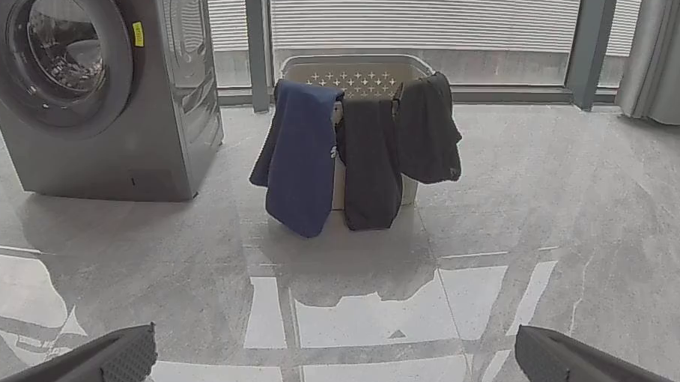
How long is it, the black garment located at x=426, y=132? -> 23.7 centimeters, roughly.
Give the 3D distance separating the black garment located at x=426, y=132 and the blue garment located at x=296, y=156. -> About 29.4 centimeters, straight-line.
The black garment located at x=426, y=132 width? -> About 13.6 centimeters across.
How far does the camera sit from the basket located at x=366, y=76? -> It's 109.9 centimeters away.
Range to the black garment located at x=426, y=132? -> 85.6 centimeters or so.
